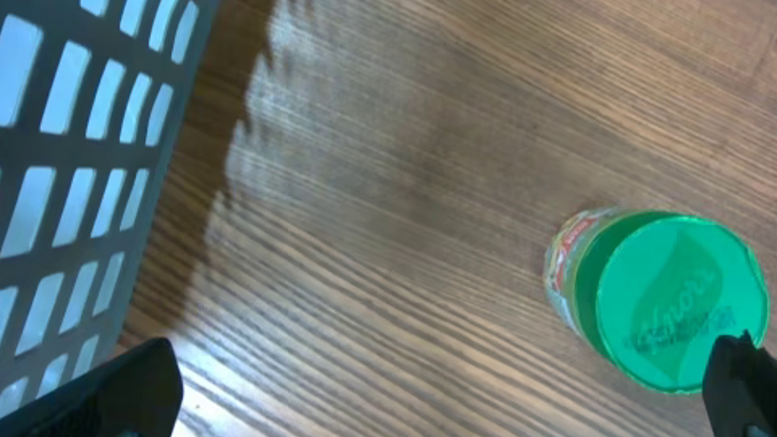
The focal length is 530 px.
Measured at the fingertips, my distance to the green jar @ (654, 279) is 0.124 m.
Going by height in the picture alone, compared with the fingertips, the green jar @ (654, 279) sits higher.
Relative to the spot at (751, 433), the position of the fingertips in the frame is higher.
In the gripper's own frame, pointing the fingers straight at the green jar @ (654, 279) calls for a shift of 0.077 m right and 0.044 m down.
